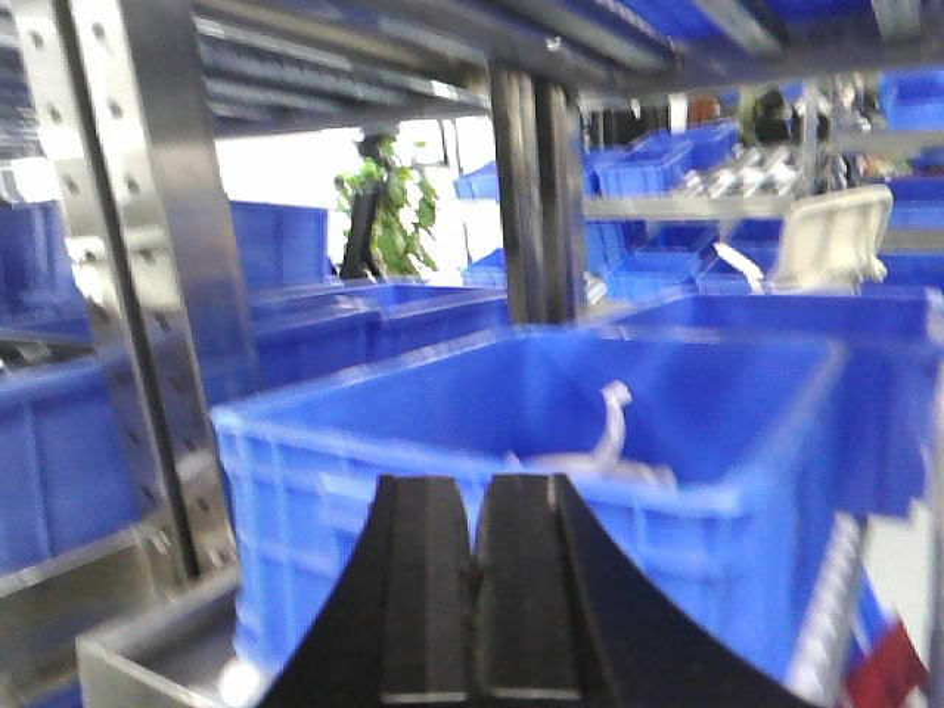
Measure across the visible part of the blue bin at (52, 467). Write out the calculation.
Physical span ≈ 14.6 cm
Edges: (28, 371), (72, 547)
Apparent span = √((72 − 28)² + (547 − 371)²) = 181 px
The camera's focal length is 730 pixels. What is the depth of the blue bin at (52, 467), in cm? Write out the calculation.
Depth = focal length × physical span ÷ apparent span = 730 × 14.6 ÷ 181 = 58.9 cm
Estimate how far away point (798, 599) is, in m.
0.460
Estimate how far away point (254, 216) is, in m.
1.327
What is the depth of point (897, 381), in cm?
63.3
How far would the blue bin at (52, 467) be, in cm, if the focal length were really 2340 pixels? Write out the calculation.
Depth = focal length × physical span ÷ apparent span = 2340 × 14.6 ÷ 181 = 188.8 cm
